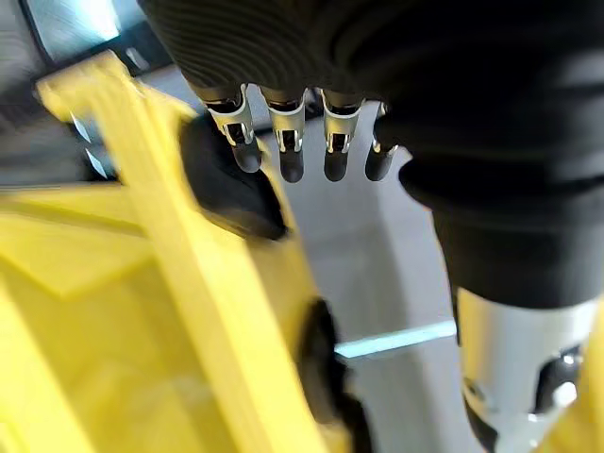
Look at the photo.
[request] What's the range from the camera to pixel <452, 141>?
[reply] Around 5.4 cm.
[request] What distance separates pixel <540, 393> from the camera?
[reply] 6.6 cm, roughly.
[request] Relative to pixel <559, 113>, how far back does pixel <479, 331> sit?
[reply] Approximately 2.4 cm.
[request] What's the camera depth reading for pixel <21, 374>?
[reply] I'd say 34.7 cm.
[request] Is the camera closer to pixel <457, 270> than to pixel <185, 72>? Write 1 for yes and 0 for no.
[reply] 1
[request] What's the straight distance from pixel <479, 331> over to pixel <185, 72>?
[reply] Around 10.7 cm, point to point.
